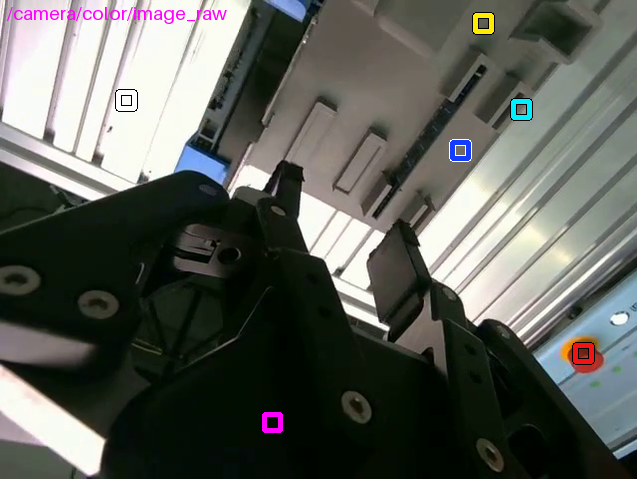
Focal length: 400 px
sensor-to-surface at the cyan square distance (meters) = 0.311
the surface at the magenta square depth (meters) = 0.064
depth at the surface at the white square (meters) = 0.308
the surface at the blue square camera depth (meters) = 0.323
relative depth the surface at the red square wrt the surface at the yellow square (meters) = 0.114
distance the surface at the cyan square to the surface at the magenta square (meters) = 0.328
